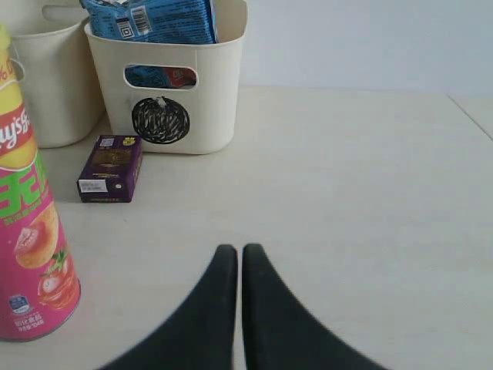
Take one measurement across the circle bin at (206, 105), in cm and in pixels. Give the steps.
True size ≈ 15.6 cm
Edges: (104, 97), (238, 71)
Size in pixels = √((238 − 104)² + (97 − 71)²) = 136 px
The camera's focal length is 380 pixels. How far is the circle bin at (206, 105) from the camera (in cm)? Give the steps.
Distance = focal length × true size ÷ size in pixels = 380 × 15.6 ÷ 136 = 43.6 cm
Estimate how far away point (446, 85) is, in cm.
65.0
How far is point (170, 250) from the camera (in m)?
0.35
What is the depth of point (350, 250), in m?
0.35
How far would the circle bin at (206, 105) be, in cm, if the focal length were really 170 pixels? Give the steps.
Distance = focal length × true size ÷ size in pixels = 170 × 15.6 ÷ 136 = 19.5 cm
